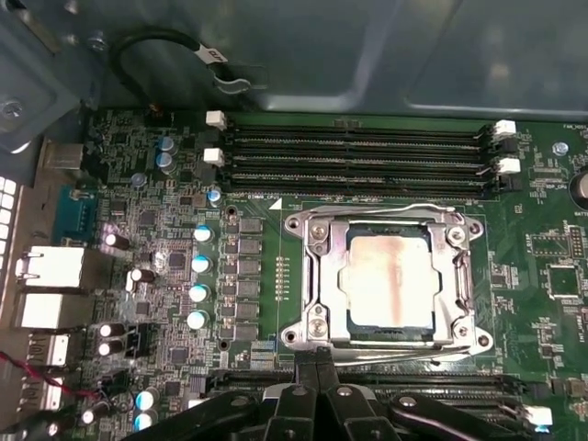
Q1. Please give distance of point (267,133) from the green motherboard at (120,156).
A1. 3.1 inches.

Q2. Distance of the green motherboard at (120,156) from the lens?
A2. 7.6 inches.

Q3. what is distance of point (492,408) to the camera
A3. 6.6 inches.

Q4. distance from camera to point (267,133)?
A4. 7.6 inches.

